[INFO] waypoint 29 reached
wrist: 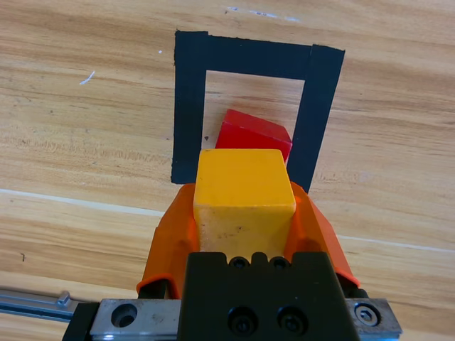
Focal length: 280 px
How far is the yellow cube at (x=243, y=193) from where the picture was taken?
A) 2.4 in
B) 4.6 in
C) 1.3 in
B) 4.6 in
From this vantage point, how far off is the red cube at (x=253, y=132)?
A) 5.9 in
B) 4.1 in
A) 5.9 in
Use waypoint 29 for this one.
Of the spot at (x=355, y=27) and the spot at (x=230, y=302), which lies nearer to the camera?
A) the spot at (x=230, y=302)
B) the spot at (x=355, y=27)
A) the spot at (x=230, y=302)
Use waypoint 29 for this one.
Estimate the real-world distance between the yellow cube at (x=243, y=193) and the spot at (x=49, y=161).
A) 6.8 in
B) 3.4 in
A) 6.8 in
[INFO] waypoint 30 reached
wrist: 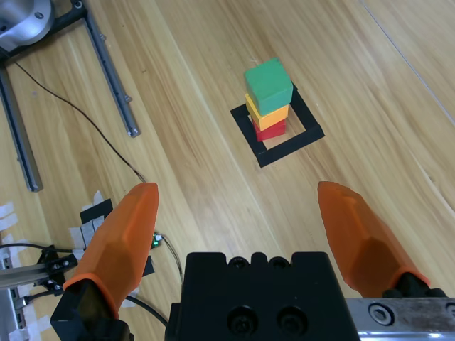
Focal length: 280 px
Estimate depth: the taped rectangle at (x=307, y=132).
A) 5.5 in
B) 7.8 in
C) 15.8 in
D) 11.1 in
C) 15.8 in
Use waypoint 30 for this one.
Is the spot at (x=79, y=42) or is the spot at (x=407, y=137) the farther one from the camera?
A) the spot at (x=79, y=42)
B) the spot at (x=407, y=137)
A) the spot at (x=79, y=42)
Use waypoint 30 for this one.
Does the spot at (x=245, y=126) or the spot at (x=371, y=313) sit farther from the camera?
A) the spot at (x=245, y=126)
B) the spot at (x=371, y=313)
A) the spot at (x=245, y=126)
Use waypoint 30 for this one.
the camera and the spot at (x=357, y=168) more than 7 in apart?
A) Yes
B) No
A) Yes
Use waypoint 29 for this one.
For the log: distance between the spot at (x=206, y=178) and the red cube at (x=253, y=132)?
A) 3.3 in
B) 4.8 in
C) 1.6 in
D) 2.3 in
C) 1.6 in
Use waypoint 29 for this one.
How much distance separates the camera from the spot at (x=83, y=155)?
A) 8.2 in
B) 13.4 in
A) 8.2 in
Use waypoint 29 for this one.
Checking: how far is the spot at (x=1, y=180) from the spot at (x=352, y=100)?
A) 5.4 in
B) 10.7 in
B) 10.7 in
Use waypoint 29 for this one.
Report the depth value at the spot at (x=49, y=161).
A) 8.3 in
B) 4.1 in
A) 8.3 in
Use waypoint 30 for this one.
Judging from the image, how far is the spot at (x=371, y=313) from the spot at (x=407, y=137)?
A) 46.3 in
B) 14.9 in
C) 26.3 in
B) 14.9 in
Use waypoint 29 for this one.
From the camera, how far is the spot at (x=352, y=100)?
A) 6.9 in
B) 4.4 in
A) 6.9 in
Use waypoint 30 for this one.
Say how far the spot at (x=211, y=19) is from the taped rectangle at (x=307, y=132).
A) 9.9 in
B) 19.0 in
A) 9.9 in
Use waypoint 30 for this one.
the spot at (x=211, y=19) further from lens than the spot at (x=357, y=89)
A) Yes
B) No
A) Yes
